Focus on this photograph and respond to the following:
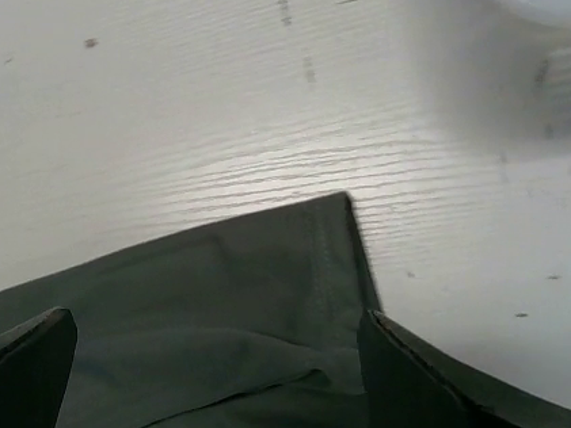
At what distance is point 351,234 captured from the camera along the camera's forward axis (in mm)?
264

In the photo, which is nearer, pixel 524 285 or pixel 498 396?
pixel 498 396

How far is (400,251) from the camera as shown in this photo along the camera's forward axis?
25.9 centimetres

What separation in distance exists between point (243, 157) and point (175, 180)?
0.04 meters

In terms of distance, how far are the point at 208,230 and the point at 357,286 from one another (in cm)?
8.2

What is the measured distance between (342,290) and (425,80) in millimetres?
108

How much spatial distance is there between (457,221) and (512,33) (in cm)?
9.0

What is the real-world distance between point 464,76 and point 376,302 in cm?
11.4

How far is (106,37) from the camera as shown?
30.1cm

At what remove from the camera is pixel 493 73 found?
26.1 cm

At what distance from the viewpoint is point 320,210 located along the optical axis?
26.7 centimetres

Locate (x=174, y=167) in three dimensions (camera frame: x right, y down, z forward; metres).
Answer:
(-0.060, -0.025, 0.285)

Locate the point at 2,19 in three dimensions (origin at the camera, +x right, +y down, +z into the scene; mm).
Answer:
(-171, -117, 315)

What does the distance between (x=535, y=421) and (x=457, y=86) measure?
0.696ft

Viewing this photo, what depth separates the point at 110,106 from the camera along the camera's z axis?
29.6 cm

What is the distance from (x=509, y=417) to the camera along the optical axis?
78mm

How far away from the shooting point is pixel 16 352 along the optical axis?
0.10 m

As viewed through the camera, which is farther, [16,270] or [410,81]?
[16,270]

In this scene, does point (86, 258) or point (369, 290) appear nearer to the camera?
point (369, 290)

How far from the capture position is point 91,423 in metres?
0.28

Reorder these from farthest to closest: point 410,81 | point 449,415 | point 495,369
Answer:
point 410,81, point 495,369, point 449,415

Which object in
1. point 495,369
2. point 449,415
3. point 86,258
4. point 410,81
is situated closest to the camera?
point 449,415

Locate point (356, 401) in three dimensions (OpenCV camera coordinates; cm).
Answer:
(3.4, 9.1, 25.4)
